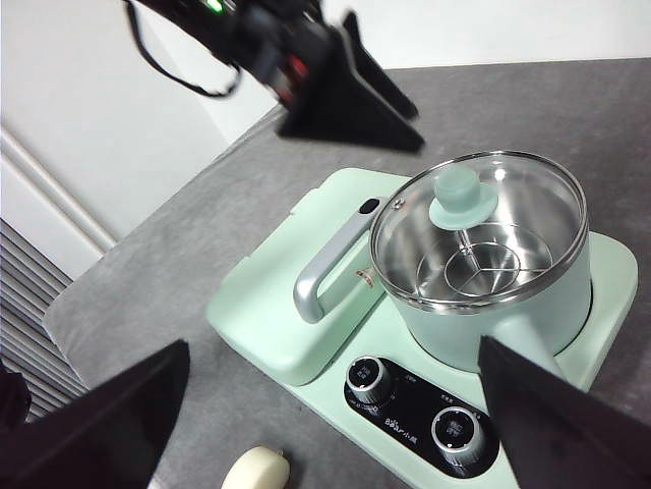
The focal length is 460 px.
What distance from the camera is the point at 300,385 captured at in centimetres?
41.0

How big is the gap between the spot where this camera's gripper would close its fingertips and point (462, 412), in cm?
23.2

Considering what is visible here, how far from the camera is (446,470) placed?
0.312 m

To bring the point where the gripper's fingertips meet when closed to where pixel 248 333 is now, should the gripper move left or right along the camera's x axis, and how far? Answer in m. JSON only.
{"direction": "left", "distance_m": 0.082}

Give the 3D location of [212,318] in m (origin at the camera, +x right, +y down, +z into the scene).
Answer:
(-0.128, 0.079, 0.482)

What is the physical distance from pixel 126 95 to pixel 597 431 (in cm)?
159.9

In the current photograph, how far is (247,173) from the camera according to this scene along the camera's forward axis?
87.3 cm

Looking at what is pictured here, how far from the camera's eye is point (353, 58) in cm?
29.1

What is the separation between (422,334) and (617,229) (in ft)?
0.804

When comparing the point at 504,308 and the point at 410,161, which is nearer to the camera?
the point at 504,308

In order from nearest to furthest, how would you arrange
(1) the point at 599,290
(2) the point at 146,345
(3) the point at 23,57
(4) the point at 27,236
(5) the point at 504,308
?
(5) the point at 504,308
(1) the point at 599,290
(2) the point at 146,345
(3) the point at 23,57
(4) the point at 27,236

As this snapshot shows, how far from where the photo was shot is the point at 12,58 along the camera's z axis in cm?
121.4

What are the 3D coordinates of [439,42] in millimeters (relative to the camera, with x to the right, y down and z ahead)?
(189, -357, 819)

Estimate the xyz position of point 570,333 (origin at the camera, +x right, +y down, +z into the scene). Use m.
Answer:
(0.171, 0.065, 0.333)

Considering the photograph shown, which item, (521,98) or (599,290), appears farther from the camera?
(521,98)

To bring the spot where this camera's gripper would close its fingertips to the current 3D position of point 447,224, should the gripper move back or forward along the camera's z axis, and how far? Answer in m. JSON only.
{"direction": "forward", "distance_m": 0.200}

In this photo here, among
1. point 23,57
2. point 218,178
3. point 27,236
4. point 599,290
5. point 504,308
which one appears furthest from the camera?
point 27,236

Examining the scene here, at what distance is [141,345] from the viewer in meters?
0.636

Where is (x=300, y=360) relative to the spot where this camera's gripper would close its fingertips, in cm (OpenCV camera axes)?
(-3.0, 7.2, 27.5)

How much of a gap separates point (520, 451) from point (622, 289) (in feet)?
1.015

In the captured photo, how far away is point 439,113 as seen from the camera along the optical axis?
73.6 centimetres

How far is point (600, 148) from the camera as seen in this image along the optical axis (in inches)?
21.20

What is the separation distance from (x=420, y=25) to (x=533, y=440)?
0.850 meters

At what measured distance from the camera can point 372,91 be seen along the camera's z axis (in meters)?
0.273

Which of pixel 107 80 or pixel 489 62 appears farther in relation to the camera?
pixel 107 80

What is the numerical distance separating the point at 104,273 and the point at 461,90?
2.284ft

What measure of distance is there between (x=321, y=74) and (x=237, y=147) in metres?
0.746
